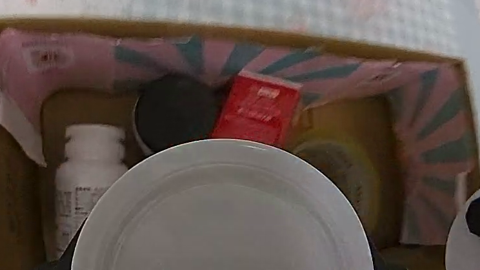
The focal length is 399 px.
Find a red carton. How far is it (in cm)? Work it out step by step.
Location: (255, 109)
Edges: (224, 103), (292, 120)
Size in the image = sqrt((292 - 224)^2 + (120 - 103)^2) = 70 px
True size: about 4.0 cm
Depth = focal length * true size / size in the image = 399 * 4.0 / 70 = 22.8 cm
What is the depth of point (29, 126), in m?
0.20
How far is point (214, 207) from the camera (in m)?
0.09
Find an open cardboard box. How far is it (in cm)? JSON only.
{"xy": [10, 221], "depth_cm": 16.5}
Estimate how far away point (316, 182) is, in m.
0.09
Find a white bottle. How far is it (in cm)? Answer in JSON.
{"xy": [87, 173], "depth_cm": 19.6}
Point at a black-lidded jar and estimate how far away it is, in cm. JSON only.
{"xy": [175, 114], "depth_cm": 22.0}
